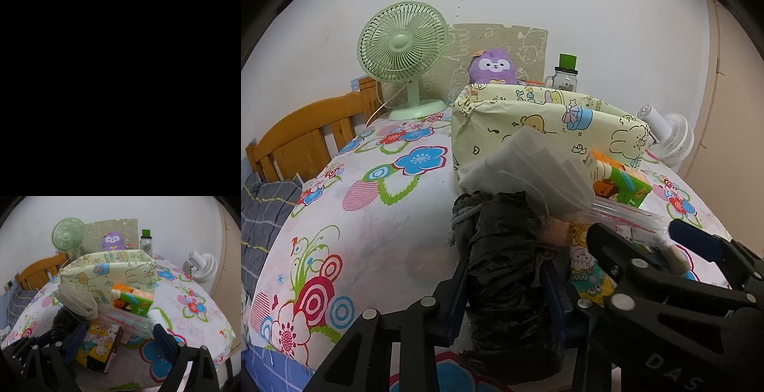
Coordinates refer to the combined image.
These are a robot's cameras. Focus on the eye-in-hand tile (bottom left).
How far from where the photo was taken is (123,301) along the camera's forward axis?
158mm

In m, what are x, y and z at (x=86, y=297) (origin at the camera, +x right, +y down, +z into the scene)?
(-0.049, -0.003, 0.130)

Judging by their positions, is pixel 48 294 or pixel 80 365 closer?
pixel 80 365

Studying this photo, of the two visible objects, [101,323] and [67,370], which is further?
[101,323]

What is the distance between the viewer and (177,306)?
19.7cm

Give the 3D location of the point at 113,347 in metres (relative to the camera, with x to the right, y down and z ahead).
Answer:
(-0.009, 0.064, 0.113)

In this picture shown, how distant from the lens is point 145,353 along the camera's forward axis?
126mm

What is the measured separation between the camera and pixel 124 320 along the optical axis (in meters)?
0.137

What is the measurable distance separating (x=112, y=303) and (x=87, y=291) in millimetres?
61

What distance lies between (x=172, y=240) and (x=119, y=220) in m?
0.448

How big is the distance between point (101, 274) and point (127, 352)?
0.140m

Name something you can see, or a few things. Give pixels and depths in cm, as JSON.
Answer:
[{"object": "cartoon box", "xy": [99, 345], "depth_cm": 11.5}]

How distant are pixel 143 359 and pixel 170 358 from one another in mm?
68

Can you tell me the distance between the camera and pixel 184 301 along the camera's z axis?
8.06 inches

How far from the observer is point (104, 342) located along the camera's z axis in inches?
4.57

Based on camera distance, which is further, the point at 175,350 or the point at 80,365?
the point at 80,365

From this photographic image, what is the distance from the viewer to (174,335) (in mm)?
141

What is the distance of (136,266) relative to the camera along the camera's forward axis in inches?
5.86
